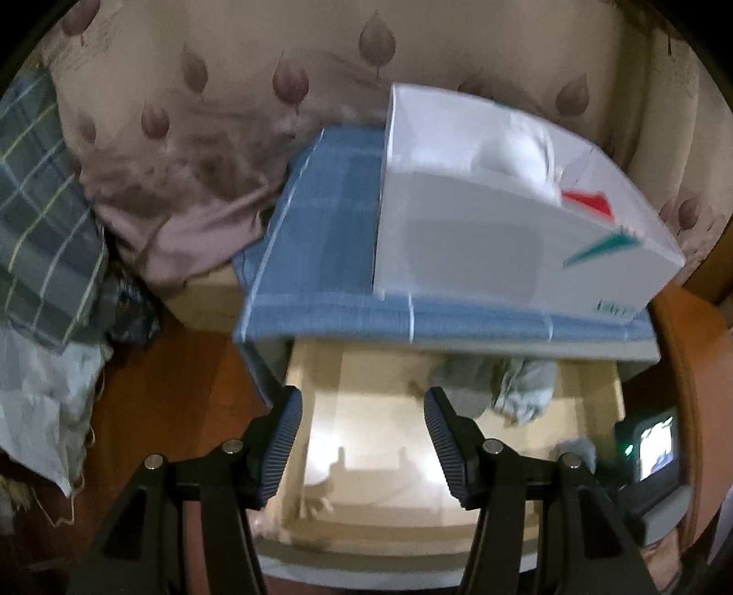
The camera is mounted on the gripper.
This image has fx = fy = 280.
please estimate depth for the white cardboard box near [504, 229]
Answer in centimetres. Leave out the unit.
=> 15.2
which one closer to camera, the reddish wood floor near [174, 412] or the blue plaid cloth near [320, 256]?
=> blue plaid cloth
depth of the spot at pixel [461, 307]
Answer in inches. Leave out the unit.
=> 8.5
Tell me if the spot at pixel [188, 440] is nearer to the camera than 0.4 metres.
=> no
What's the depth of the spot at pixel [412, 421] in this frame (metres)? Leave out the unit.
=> 0.304
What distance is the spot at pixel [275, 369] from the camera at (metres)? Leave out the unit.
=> 0.294
